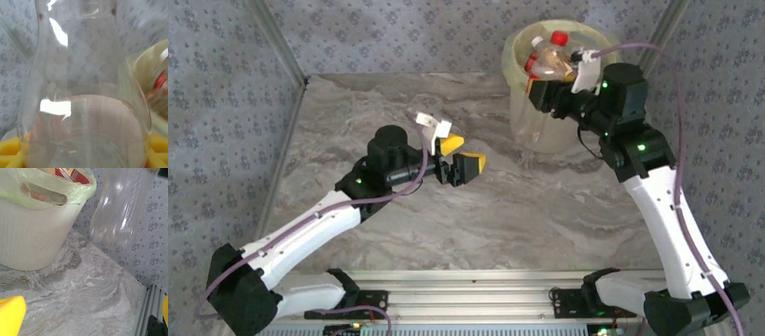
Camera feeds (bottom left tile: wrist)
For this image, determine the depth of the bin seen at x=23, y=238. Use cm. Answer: 33.4
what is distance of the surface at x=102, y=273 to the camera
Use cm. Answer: 58.4
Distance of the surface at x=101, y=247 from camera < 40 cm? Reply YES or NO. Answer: NO.
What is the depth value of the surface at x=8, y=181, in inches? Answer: 9.2
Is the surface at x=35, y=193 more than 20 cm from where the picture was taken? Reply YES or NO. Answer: YES.
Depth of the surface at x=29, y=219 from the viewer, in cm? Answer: 29.8
